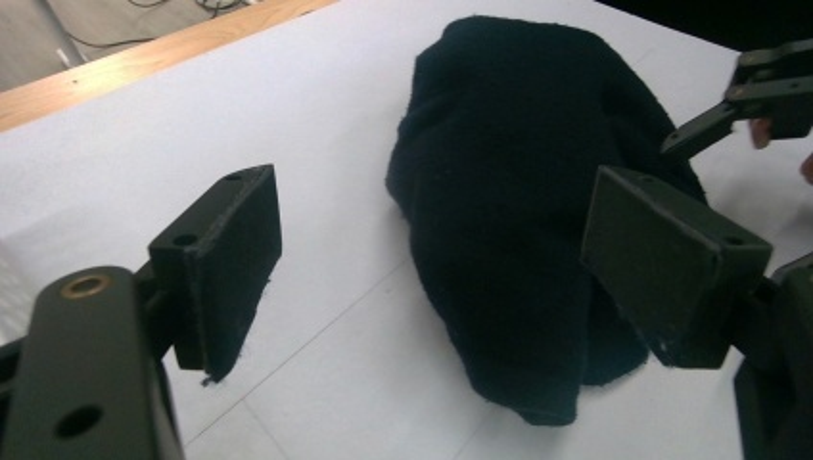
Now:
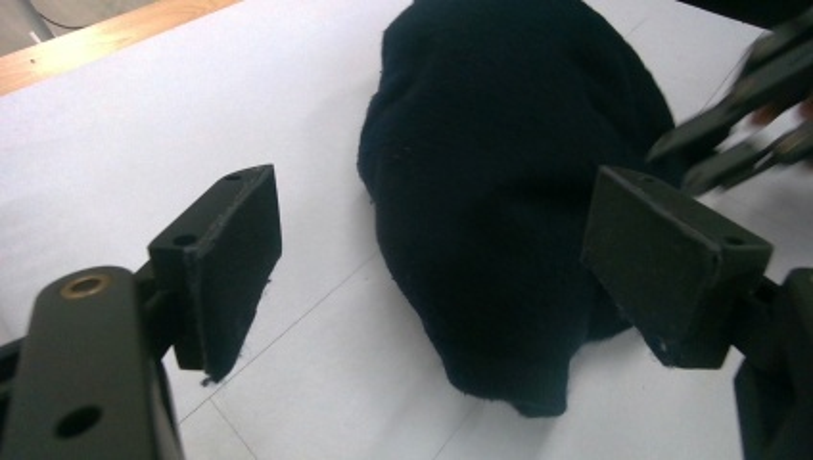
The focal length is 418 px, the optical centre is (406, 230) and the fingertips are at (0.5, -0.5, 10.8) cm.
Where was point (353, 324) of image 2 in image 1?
[377, 333]
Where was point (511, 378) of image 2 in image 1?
[525, 386]
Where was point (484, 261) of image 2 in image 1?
[503, 275]
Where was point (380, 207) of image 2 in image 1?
[415, 223]
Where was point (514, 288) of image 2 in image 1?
[531, 301]
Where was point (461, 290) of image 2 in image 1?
[482, 302]
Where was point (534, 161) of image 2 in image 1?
[551, 185]
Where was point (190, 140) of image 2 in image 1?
[223, 158]
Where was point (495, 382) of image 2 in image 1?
[510, 389]
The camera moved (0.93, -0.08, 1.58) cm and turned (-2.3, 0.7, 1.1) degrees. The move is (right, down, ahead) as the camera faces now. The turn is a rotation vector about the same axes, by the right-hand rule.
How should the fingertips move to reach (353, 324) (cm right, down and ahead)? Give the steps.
Match in image 1: (377, 333)
Lens distortion: small
Without the rotation = (377, 333) rotated by (2.3, -0.7, -1.1) degrees = (374, 316)
Disparity in x = 374 - 353 = 21 px
Pixels from centre = 374 - 406 = -32 px
Depth = (focal length * move right - pixels from centre * move ahead) / disparity = (418 * 0.93 - (-32) * 1.58) / 21 = (388.74 - (-50.56)) / 21 = 439.3 / 21 = 20.9 cm
Right of the camera = (x - centre x) * depth / focal length = (353 - 406) * 20.9 / 418 = -2.6 cm
Down from the camera = (y - centre y) * depth / focal length = (324 - 230) * 20.9 / 418 = 4.7 cm
Offset = (right, down, depth) - fingertips = (-2.6, 4.7, 20.9) - (0.5, -0.5, 10.8) = (-3.1, 5.2, 10.1) cm
Would the fingertips close on that exact spot? no
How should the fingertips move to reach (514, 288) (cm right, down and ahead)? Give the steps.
Match in image 1: (531, 301)
Lens distortion: small
Without the rotation = (531, 301) rotated by (2.3, -0.7, -1.1) degrees = (526, 281)
Disparity in x = 526 - 514 = 12 px
Pixels from centre = 526 - 406 = 120 px
Depth = (focal length * move right - pixels from centre * move ahead) / disparity = (418 * 0.93 - 120 * 1.58) / 12 = (388.74 - 189.6) / 12 = 199.14 / 12 = 16.6 cm
Right of the camera = (x - centre x) * depth / focal length = (514 - 406) * 16.6 / 418 = 4.3 cm
Down from the camera = (y - centre y) * depth / focal length = (288 - 230) * 16.6 / 418 = 2.3 cm
Offset = (right, down, depth) - fingertips = (4.3, 2.3, 16.6) - (0.5, -0.5, 10.8) = (3.8, 2.8, 5.8) cm
Would the fingertips close on that exact spot? no
